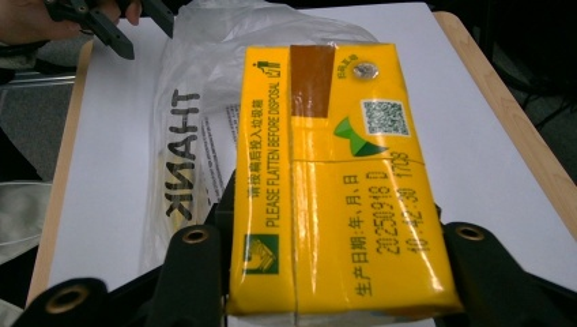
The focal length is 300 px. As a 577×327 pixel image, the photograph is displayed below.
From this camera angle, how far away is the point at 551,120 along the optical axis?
4.112 ft

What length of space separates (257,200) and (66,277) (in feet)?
0.928

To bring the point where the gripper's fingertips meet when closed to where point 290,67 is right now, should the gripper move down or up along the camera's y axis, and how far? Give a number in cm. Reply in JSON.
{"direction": "up", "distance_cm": 3.7}

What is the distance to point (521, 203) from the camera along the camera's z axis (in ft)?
1.042

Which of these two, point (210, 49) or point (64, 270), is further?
point (210, 49)

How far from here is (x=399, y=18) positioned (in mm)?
454

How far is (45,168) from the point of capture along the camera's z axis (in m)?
1.050

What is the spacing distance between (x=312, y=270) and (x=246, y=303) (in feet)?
0.051

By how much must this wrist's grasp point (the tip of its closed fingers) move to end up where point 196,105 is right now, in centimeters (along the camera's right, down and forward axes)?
(-9.4, -6.3, 16.2)

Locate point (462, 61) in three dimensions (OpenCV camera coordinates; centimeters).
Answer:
(24.8, -14.6, 41.7)

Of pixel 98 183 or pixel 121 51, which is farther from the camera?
pixel 98 183

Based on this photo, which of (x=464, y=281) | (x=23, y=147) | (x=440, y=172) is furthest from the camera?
(x=23, y=147)

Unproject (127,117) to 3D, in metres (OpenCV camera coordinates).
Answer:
(-0.186, -0.054, 0.342)

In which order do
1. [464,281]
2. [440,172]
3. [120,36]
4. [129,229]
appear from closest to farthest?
[464,281] < [120,36] < [129,229] < [440,172]

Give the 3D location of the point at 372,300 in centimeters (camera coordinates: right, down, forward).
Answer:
(1.8, 2.9, 6.2)

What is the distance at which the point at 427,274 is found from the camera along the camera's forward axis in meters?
0.064

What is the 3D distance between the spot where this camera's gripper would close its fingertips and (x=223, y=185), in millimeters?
211

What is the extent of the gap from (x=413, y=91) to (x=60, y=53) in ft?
5.012

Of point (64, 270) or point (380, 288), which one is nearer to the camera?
point (380, 288)

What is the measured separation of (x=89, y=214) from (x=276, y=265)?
29.5cm

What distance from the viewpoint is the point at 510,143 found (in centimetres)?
35.4

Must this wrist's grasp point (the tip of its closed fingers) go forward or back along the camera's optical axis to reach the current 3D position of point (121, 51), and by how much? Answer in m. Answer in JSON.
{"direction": "forward", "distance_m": 0.144}

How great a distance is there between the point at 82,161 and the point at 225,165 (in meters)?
0.152

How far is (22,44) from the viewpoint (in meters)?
0.338

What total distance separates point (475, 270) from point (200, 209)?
242 mm

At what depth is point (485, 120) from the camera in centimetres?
36.9

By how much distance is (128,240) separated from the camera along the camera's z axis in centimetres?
27.8
